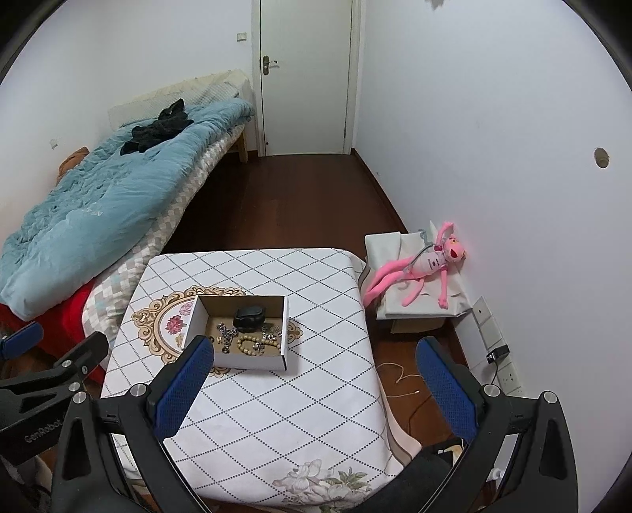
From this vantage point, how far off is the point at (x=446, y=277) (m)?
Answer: 0.818 metres.
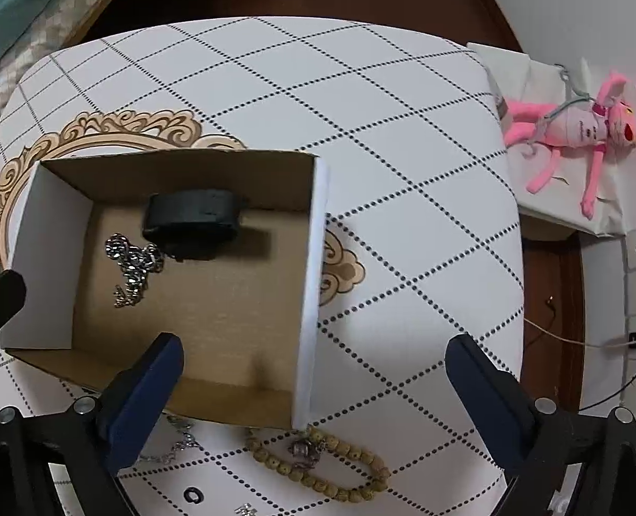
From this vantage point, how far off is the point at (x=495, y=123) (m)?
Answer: 0.232 metres.
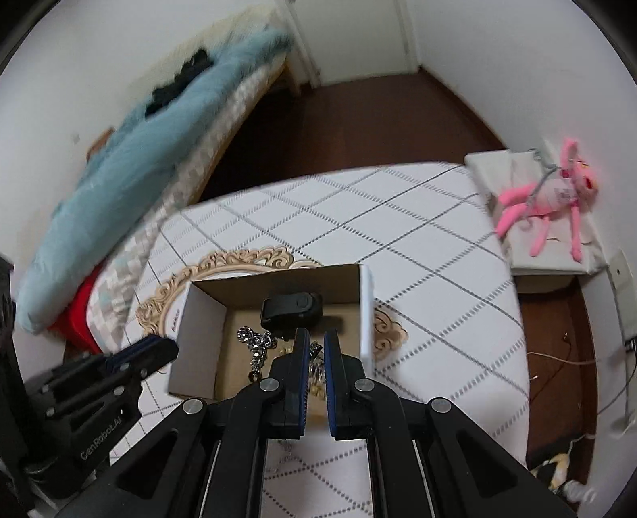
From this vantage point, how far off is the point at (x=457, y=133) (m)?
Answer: 1.009 metres.
